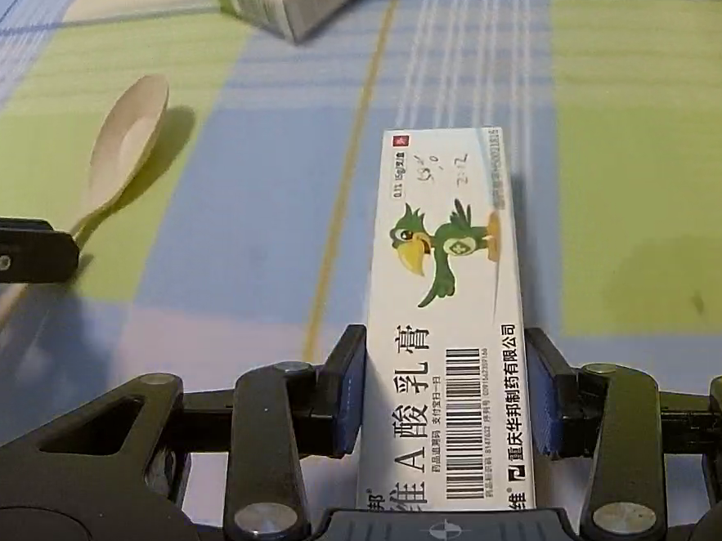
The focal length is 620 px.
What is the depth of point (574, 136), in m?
0.223
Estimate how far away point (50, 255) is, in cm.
18.5
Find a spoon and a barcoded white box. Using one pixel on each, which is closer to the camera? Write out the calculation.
Spoon: pixel (129, 133), depth ≈ 23.4 cm
Barcoded white box: pixel (447, 428), depth ≈ 11.7 cm
Comparison: 11.7 < 23.4
Closer to the camera: barcoded white box
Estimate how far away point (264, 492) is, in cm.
6.2
